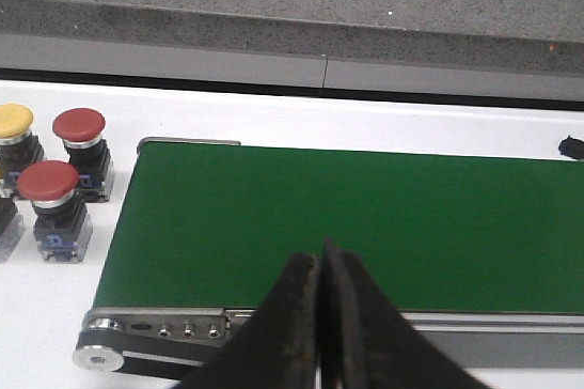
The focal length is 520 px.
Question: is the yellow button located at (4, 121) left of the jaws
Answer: Yes

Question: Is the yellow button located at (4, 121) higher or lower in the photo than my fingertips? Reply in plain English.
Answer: The yellow button located at (4, 121) is higher in the photo.

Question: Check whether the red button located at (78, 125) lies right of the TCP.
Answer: No

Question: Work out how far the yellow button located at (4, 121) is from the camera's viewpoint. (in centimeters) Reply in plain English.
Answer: I'd estimate 40.6 centimetres.

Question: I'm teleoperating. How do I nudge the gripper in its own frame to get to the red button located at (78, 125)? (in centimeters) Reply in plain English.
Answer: Move 18.4 centimetres to the left, 4.1 centimetres down and 30.4 centimetres forward.

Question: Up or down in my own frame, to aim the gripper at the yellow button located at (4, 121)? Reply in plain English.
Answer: Move down.

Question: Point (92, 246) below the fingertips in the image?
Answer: No.

